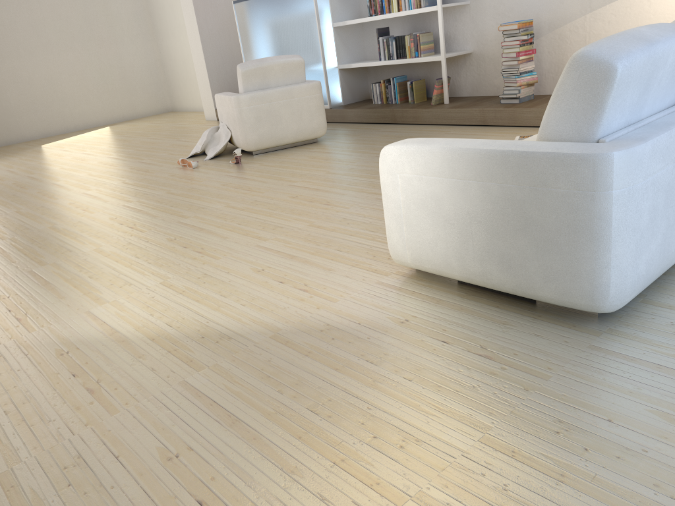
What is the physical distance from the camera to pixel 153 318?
2.38 m

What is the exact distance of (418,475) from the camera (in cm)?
135

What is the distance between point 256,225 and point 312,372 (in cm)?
171

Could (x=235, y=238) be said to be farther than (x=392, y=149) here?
Yes

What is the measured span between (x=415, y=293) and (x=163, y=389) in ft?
3.23

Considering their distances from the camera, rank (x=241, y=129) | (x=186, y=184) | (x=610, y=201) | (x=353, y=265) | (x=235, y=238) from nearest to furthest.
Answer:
(x=610, y=201) → (x=353, y=265) → (x=235, y=238) → (x=186, y=184) → (x=241, y=129)

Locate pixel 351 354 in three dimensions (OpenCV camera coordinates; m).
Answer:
(0.05, 0.33, 1.90)

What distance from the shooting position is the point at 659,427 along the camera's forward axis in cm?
139

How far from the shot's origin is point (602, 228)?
168cm

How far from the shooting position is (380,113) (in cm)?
628

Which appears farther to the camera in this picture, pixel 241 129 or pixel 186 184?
pixel 241 129

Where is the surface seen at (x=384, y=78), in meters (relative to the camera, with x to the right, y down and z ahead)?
(0.57, -2.10, 7.03)

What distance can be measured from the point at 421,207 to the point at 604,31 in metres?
3.86

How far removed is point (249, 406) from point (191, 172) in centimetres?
384

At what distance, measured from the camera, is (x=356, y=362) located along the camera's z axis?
1849 millimetres

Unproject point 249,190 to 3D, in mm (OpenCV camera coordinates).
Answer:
(-644, -460, 4275)

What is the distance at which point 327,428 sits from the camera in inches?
61.3

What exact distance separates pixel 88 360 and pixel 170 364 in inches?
13.7

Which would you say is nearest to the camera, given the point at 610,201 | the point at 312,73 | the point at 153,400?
the point at 610,201

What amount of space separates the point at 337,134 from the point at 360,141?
2.12 feet

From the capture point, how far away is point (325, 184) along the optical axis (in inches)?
162

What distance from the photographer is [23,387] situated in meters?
2.00

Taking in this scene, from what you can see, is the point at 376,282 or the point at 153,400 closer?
the point at 153,400
